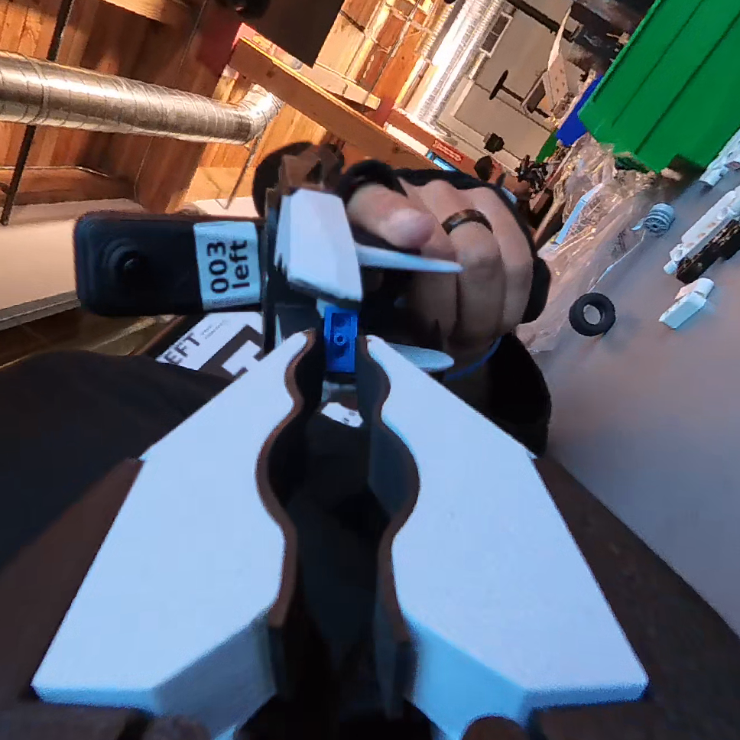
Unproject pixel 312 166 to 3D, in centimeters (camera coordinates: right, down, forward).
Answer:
(-2.0, -6.9, 21.6)

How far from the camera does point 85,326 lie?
397.6cm

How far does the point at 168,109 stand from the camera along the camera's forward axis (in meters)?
3.288

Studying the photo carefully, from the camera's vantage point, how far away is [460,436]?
0.330 feet

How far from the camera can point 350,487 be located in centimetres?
41.4

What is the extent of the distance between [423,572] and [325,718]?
22.7 centimetres

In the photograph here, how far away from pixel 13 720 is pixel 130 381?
389 millimetres

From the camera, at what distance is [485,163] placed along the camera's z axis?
4.527 metres

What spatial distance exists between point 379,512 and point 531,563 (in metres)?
0.346

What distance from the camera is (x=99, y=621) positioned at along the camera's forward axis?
2.67 inches

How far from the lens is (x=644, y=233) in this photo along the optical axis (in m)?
0.485

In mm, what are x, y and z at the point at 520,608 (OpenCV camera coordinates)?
(17, 28, 71)

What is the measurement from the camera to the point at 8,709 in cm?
5.9

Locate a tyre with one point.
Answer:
[592,313]
